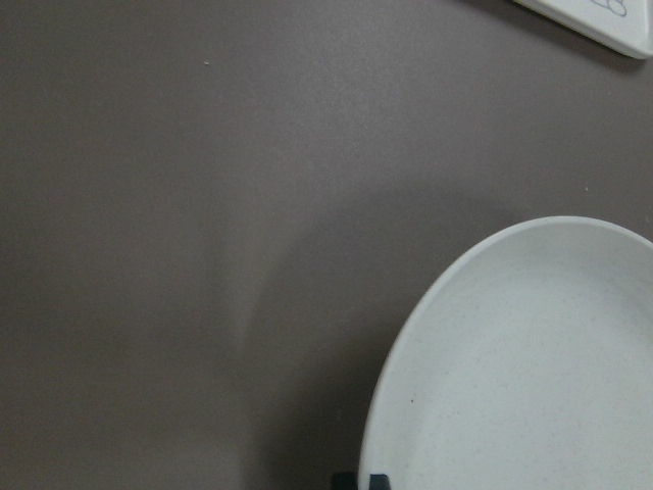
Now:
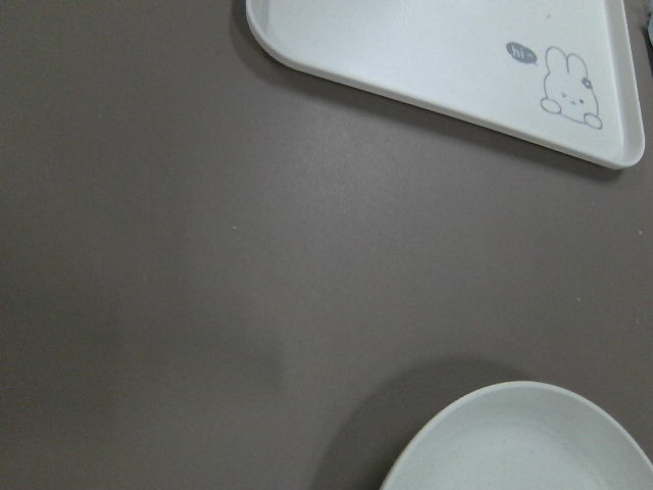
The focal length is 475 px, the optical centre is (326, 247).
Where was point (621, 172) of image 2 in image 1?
[644, 63]
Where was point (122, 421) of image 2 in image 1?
[71, 256]
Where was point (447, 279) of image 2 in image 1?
[446, 150]
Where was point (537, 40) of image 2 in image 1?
out of view
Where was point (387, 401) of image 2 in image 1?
[372, 269]
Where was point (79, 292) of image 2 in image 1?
[23, 112]
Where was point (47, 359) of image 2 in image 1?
out of view
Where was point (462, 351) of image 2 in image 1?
[458, 228]
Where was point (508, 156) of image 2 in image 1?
[522, 30]
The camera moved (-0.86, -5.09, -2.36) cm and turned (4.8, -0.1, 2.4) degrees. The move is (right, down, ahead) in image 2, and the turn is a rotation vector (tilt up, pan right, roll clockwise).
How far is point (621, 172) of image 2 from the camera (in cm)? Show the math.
Same point in image 1: (644, 63)
Lens distortion: small
Corrected for the turn = (644, 63) rotated by (-4.8, 0.1, -2.4) degrees = (629, 95)
Parallax in y = 95 − 172 = -77 px
Pixels from centre = 95 − 247 = -152 px
Depth = (focal length × move down − pixels from centre × move ahead) ÷ parallax = (475 × (-5.09) − (-152) × (-2.36)) ÷ (-77) = (-2417.75 − 358.72) ÷ (-77) = -2776.47 ÷ (-77) = 36.1 cm
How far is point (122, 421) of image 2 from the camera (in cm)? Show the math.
Same point in image 1: (71, 256)
Lens distortion: small
Corrected for the turn = (71, 256) rotated by (-4.8, 0.1, -2.4) degrees = (72, 307)
Parallax in y = 307 − 421 = -114 px
Pixels from centre = 307 − 247 = 60 px
Depth = (focal length × move down − pixels from centre × move ahead) ÷ parallax = (475 × (-5.09) − 60 × (-2.36)) ÷ (-114) = (-2417.75 − (-141.6)) ÷ (-114) = -2276.15 ÷ (-114) = 20.0 cm
